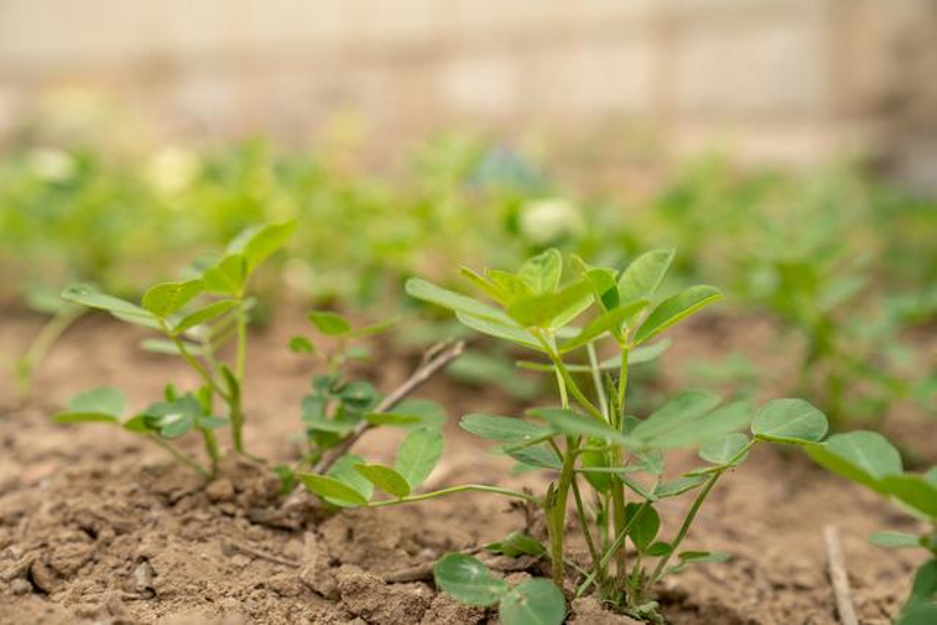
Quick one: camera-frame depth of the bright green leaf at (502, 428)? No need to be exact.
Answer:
47 centimeters.
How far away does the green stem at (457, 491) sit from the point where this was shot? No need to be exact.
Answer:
47 centimeters.
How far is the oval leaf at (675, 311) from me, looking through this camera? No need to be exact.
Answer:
48 centimeters.
